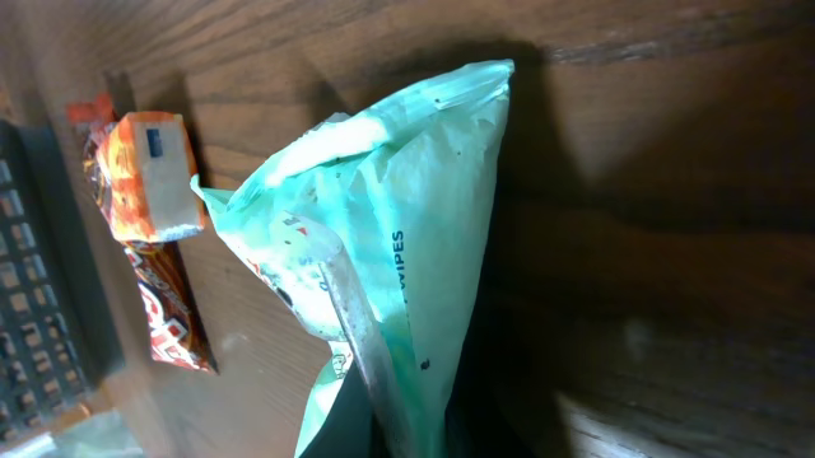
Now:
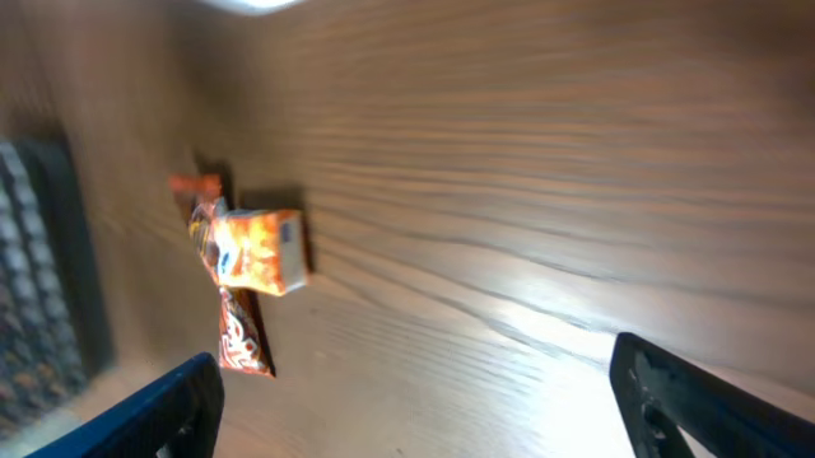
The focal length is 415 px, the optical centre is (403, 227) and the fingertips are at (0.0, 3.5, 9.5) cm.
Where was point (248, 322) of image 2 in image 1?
[171, 297]
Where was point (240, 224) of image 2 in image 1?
[106, 144]
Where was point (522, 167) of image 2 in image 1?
out of view
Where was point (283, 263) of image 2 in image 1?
[149, 191]
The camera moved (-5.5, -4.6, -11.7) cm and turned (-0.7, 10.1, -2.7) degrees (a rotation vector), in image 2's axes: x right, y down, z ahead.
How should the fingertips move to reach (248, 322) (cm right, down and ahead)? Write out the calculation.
In image 1: (171, 297)
Lens distortion: small
Corrected for the turn = (171, 297) rotated by (0.7, -10.1, 2.7) degrees = (60, 286)
Disparity in x = 60 - 248 = -188 px
Pixels from centre = 60 - 403 = -343 px
Depth = (focal length * move right - pixels from centre * move ahead) / disparity = (415 * (-5.5) - (-343) * (-11.7)) / (-188) = (-2282.5 - 4013.1) / (-188) = -6295.6 / (-188) = 33.5 cm
Right of the camera: about -12.6 cm
Down from the camera: about 7.8 cm
Offset = (right, down, depth) - fingertips = (-12.6, 7.8, 33.5) - (0.0, 3.5, 9.5) = (-12.6, 4.3, 24.0) cm
Would closing now pinch that exact spot? no
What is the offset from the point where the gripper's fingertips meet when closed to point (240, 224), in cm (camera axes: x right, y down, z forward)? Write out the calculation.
In image 1: (106, 144)
Lens distortion: small
Corrected for the turn = (106, 144) rotated by (0.7, -10.1, 2.7) degrees = (-18, 107)
Disparity in x = -18 - 240 = -258 px
Pixels from centre = -18 - 403 = -421 px
Depth = (focal length * move right - pixels from centre * move ahead) / disparity = (415 * (-5.5) - (-421) * (-11.7)) / (-258) = (-2282.5 - 4925.7) / (-258) = -7208.2 / (-258) = 27.9 cm
Right of the camera = (x - centre x) * depth / focal length = (240 - 403) * 27.9 / 415 = -11.0 cm
Down from the camera = (y - centre y) * depth / focal length = (224 - 227) * 27.9 / 415 = -0.2 cm
Offset = (right, down, depth) - fingertips = (-11.0, -0.2, 27.9) - (0.0, 3.5, 9.5) = (-11.0, -3.7, 18.4) cm
Would closing now pinch that exact spot? no
